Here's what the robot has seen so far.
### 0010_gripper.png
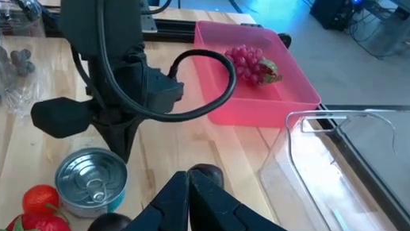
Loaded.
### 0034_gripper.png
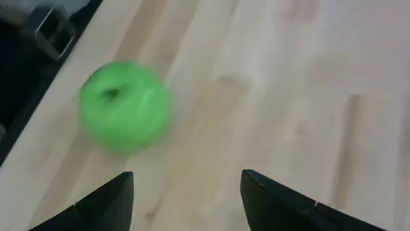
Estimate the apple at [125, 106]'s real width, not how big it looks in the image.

7.4 cm

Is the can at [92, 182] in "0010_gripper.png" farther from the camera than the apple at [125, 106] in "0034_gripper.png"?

Yes

